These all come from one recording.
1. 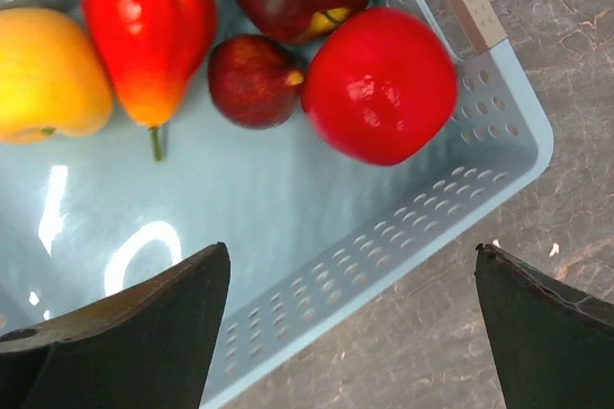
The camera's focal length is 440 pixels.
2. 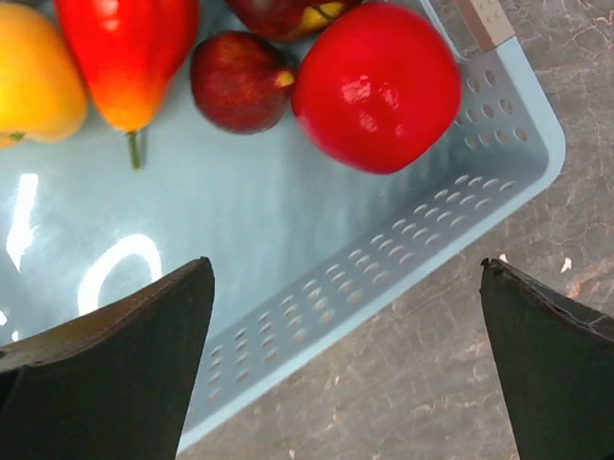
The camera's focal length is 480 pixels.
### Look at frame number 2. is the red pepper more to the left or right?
left

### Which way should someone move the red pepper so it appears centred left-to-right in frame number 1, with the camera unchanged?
right

